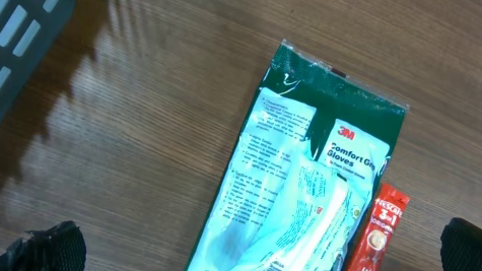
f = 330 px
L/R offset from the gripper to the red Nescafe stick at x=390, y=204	right by 11 cm
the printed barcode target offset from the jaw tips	right by 0 cm, down by 13 cm and forward by 10 cm
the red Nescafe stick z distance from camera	30 cm
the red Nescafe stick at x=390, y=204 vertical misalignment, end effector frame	down by 13 cm
